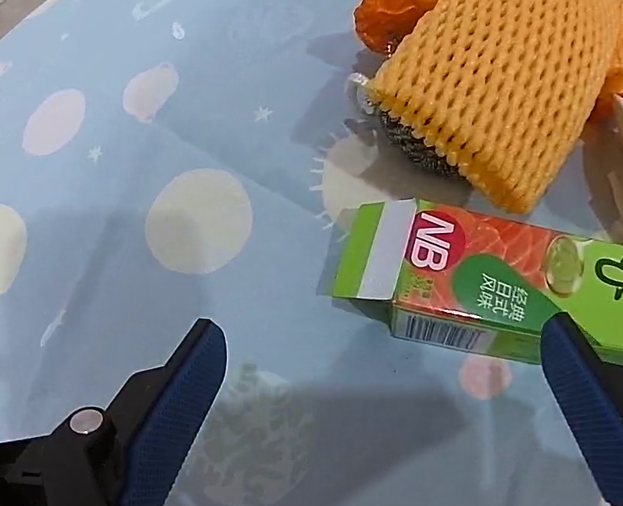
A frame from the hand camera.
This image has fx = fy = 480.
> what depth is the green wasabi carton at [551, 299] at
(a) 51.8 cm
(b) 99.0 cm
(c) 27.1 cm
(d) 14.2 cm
(d) 14.2 cm
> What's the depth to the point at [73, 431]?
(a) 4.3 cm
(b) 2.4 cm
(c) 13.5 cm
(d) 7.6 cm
(d) 7.6 cm
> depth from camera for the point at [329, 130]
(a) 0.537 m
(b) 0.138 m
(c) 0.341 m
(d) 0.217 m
(d) 0.217 m
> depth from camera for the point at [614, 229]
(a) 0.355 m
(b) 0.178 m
(b) 0.178 m
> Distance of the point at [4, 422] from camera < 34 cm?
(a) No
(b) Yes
(b) Yes
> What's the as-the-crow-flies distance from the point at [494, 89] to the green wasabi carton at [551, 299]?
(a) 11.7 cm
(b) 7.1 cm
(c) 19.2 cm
(b) 7.1 cm
